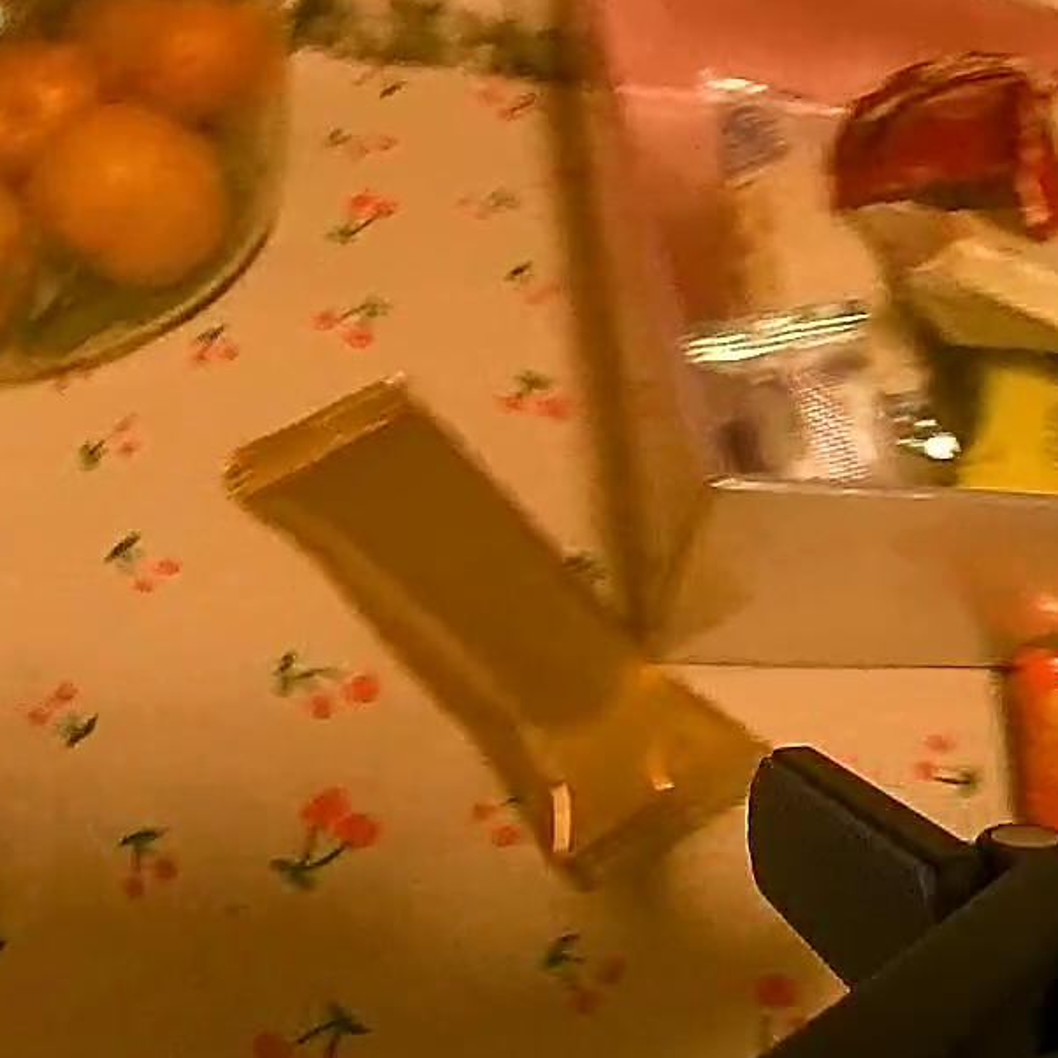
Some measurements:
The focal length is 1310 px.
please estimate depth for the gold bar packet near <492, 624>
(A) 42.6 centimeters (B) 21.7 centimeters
(B) 21.7 centimeters
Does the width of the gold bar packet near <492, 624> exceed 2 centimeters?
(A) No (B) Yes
(B) Yes
